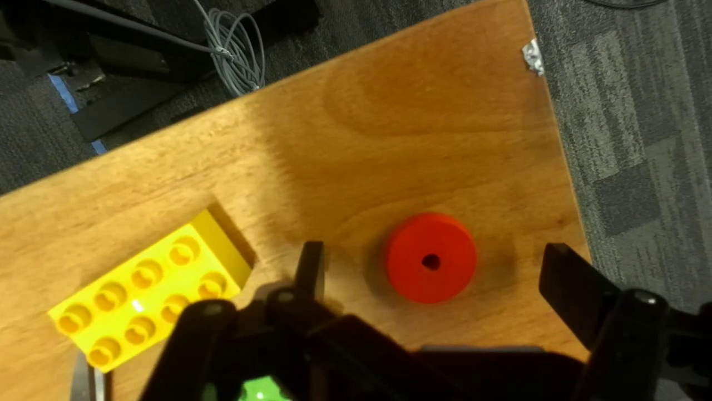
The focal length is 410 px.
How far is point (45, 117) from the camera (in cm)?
95.9
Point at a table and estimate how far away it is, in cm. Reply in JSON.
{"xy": [356, 106], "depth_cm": 15.0}
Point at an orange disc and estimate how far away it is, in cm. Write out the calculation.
Location: (433, 239)
Edges: (385, 265), (475, 250)
Apparent size = sqrt((475 - 385)^2 + (265 - 250)^2) = 91 px
True size ≈ 3.5 cm
Distance = focal length * true size / apparent size = 410 * 3.5 / 91 = 15.8 cm
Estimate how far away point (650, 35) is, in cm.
100.1
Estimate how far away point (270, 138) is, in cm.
15.2
